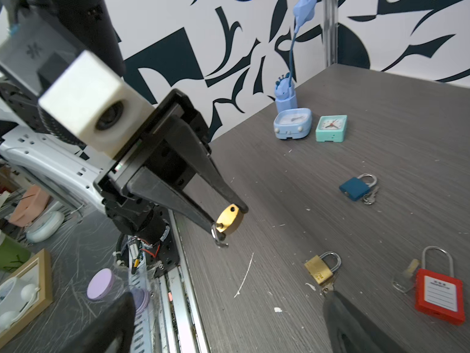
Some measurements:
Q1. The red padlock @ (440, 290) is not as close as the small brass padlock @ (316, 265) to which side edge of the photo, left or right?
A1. Left.

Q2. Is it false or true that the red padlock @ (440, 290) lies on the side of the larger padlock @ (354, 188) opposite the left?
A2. True.

